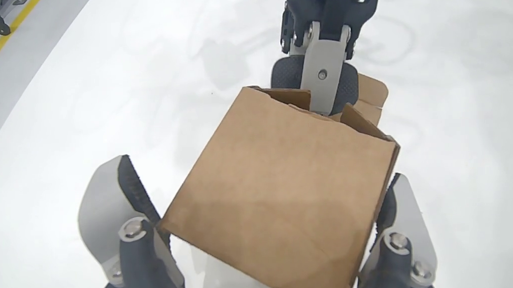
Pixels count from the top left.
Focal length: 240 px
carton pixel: <285, 195>
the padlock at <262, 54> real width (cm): Padlock not visible.
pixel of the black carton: Not in view.
